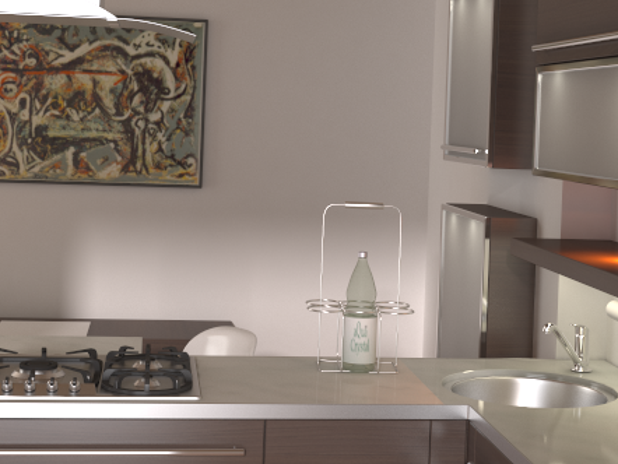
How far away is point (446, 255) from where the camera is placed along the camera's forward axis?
434 centimetres

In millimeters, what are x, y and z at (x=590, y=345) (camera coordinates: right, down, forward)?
(826, 332, 3663)

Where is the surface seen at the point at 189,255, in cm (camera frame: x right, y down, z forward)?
(-57, 11, 594)

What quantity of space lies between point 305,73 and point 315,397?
3.09 meters

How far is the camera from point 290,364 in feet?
11.3

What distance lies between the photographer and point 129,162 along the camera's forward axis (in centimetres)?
585

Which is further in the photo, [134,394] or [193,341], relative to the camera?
[193,341]

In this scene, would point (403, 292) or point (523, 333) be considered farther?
point (403, 292)

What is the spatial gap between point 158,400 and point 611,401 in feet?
3.66

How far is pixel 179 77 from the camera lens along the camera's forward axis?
5837 mm

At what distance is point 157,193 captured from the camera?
5892 millimetres

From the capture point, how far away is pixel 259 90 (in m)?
5.90

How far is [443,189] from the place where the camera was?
573 centimetres

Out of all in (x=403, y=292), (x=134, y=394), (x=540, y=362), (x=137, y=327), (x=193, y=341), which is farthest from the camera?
(x=403, y=292)

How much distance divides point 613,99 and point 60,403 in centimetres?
144

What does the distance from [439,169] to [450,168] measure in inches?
8.7

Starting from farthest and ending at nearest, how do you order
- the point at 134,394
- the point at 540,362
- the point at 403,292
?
the point at 403,292, the point at 540,362, the point at 134,394

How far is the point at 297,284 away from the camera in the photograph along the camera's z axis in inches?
237

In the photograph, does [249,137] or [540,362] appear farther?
[249,137]

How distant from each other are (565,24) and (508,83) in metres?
0.70

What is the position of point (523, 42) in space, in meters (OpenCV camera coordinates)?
(0.66, -0.58, 3.78)

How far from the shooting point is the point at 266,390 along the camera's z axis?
312 centimetres

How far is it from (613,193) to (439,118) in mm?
2282
